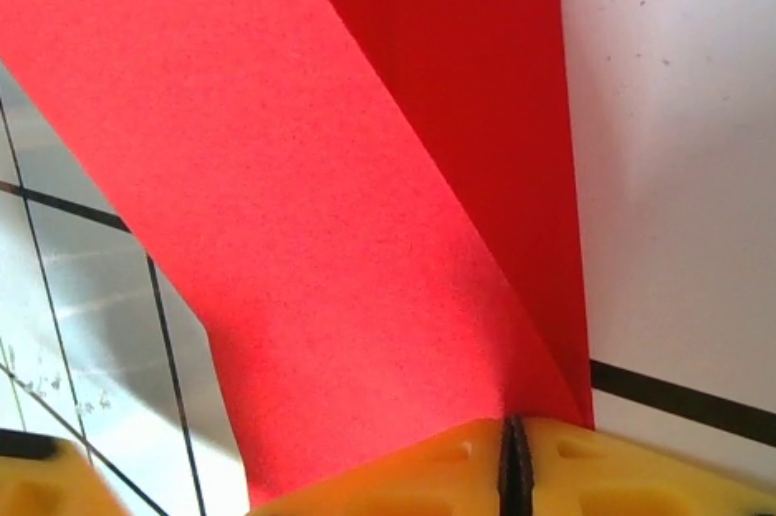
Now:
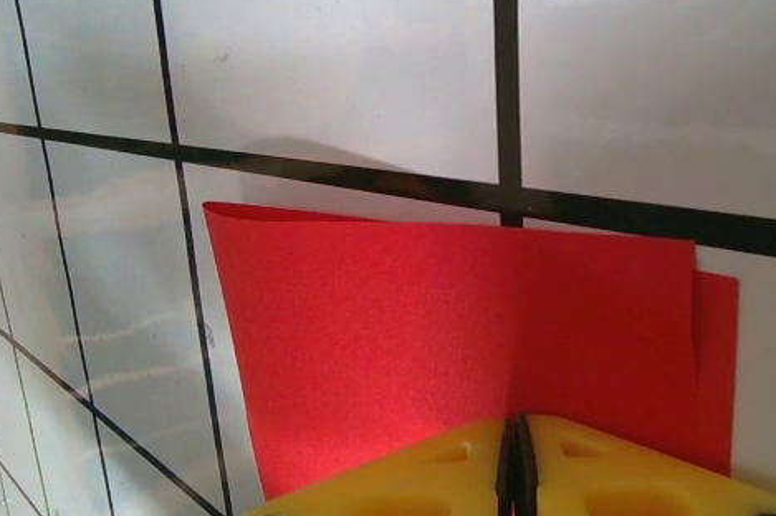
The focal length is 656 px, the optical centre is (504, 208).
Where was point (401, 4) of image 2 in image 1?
out of view
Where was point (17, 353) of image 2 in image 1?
out of view
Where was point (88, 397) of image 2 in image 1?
[18, 180]
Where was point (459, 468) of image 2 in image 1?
on the gripper
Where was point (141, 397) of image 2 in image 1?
[58, 137]
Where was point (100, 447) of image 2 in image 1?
[34, 235]
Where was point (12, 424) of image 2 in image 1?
out of view
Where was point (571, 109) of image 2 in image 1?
out of view
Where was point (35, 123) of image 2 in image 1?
out of view
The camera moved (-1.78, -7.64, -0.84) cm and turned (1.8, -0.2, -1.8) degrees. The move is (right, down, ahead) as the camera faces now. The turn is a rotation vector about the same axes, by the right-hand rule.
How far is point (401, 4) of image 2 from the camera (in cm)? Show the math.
Same point in image 1: out of view, so can't triangulate
Depth ≈ 9.3 cm
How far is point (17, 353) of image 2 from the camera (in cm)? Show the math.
Same point in image 1: out of view, so can't triangulate
Depth ≈ 29.6 cm
